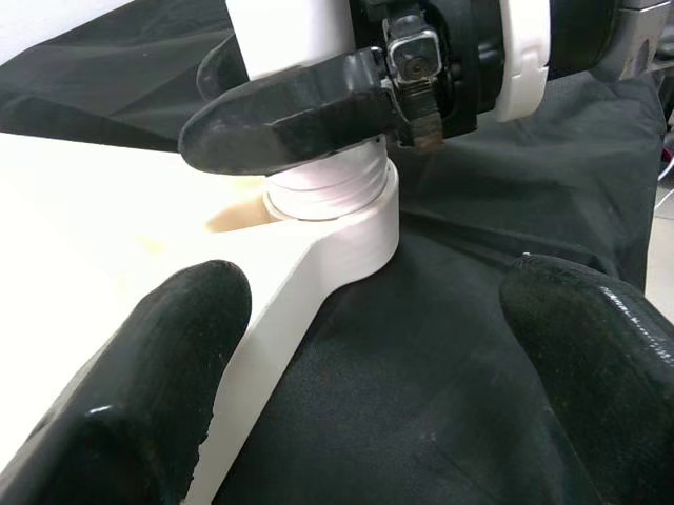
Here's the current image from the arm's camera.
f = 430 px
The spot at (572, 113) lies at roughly 227 mm from the camera.
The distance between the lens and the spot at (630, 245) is 164 mm.
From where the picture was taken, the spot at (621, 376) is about 62 mm away.
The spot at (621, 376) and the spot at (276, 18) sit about 103 mm from each other.
